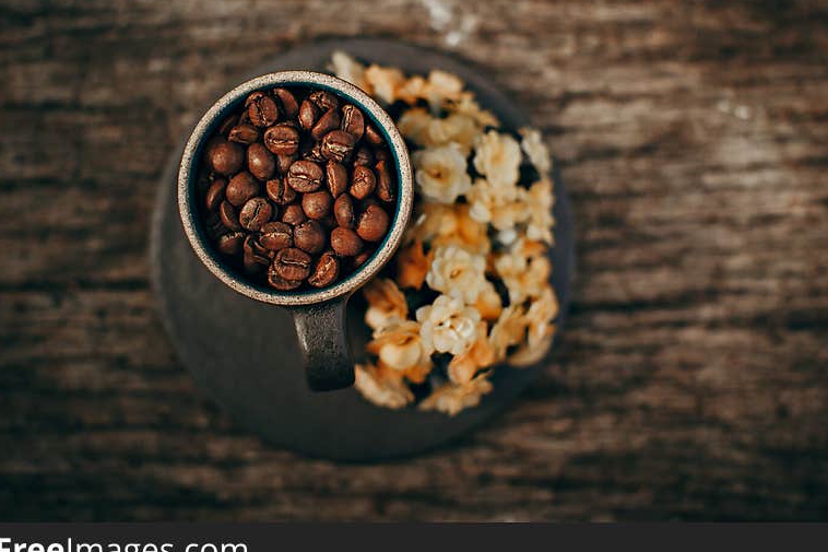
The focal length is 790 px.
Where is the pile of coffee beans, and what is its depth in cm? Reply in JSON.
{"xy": [297, 188], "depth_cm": 21.8}
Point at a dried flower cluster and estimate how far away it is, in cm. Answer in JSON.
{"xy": [457, 249], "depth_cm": 23.4}
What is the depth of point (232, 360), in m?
0.306
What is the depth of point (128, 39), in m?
0.378
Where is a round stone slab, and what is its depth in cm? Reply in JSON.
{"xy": [268, 337], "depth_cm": 30.1}
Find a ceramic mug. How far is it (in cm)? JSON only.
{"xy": [300, 302], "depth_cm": 21.0}
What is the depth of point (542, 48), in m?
0.375
